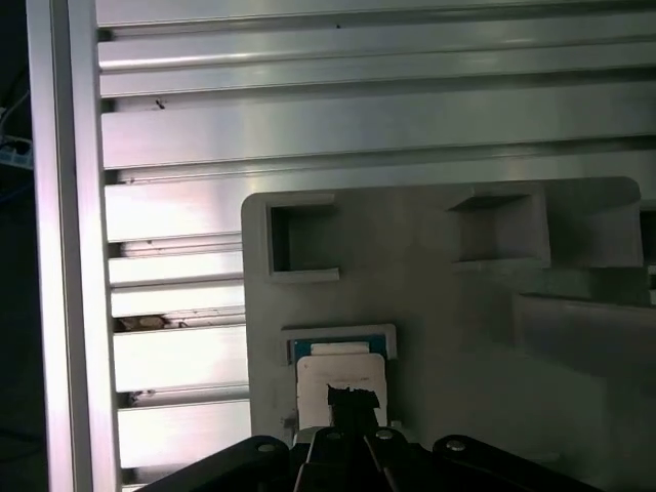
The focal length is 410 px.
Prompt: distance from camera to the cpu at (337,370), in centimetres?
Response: Around 19.6cm

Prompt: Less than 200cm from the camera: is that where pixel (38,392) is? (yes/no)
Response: Yes

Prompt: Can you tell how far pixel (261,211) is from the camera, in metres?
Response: Around 0.176m

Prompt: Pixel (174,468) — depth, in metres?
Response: Around 0.214m

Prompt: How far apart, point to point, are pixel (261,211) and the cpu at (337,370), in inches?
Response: Around 3.3in

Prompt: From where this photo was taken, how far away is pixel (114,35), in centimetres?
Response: Around 22.3cm

